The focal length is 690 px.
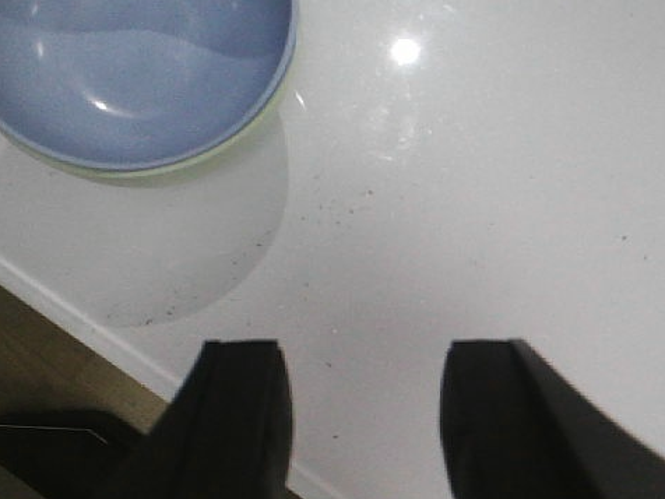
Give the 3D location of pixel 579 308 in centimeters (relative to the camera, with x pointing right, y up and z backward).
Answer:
(11.0, -2.6, -30.8)

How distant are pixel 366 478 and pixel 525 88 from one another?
19.9 cm

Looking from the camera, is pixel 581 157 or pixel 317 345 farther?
pixel 581 157

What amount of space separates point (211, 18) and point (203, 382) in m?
0.262

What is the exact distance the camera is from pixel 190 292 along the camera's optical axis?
310mm

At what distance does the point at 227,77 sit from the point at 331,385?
0.148 metres

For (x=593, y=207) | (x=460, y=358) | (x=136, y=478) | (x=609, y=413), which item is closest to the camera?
(x=136, y=478)

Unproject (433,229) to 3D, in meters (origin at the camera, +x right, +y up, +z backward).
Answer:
(0.047, 0.009, -0.318)

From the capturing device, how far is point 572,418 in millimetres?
87

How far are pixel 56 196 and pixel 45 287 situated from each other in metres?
0.043

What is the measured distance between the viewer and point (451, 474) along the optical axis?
0.107 meters

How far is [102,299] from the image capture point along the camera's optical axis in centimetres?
30.9

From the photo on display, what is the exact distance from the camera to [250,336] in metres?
0.305

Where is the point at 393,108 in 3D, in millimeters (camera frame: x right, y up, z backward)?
(30, 70, -336)

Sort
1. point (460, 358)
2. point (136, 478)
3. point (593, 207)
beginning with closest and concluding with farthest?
point (136, 478), point (460, 358), point (593, 207)

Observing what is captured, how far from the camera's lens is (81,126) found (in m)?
0.306

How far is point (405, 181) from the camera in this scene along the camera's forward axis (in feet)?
1.066

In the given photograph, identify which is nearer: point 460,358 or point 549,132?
point 460,358

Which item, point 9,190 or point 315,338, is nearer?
point 315,338

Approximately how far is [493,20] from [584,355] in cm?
17.4

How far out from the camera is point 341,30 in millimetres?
349

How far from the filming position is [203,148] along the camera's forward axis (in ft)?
0.866

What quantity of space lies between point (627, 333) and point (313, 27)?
0.691 ft
